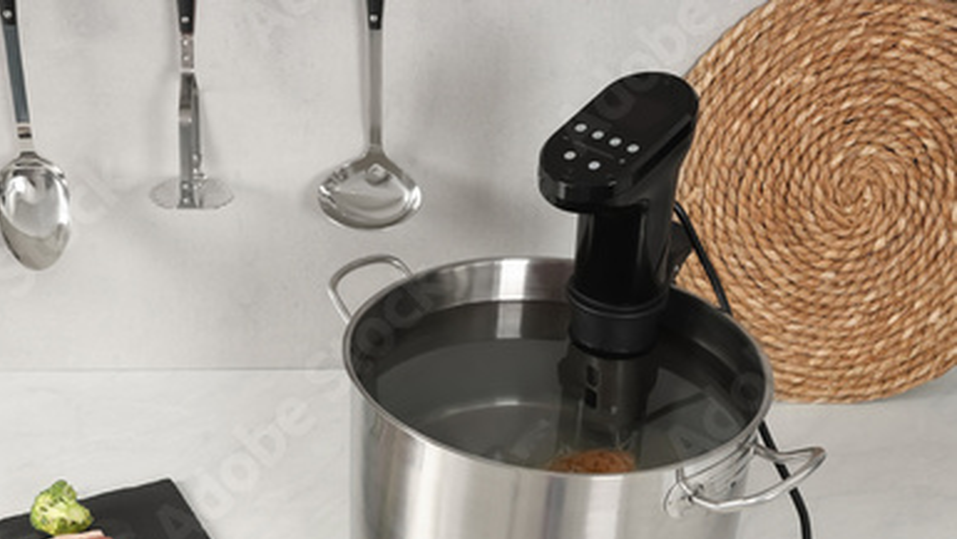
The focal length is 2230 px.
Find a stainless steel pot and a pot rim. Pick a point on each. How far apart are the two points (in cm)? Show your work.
Stainless steel pot: at (535, 530), depth ≈ 129.0 cm
Pot rim: at (540, 470), depth ≈ 126.3 cm
Gap in the image plane ≈ 3.5 cm
Depth gap = 129.0 - 126.3 = 2.7 cm
Distance = sqrt(gap in the image plane^2 + depth gap^2) = sqrt(3.5^2 + 2.7^2) = 4.4 cm
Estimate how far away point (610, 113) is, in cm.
134.8
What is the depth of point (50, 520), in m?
1.512
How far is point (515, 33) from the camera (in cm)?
159.7
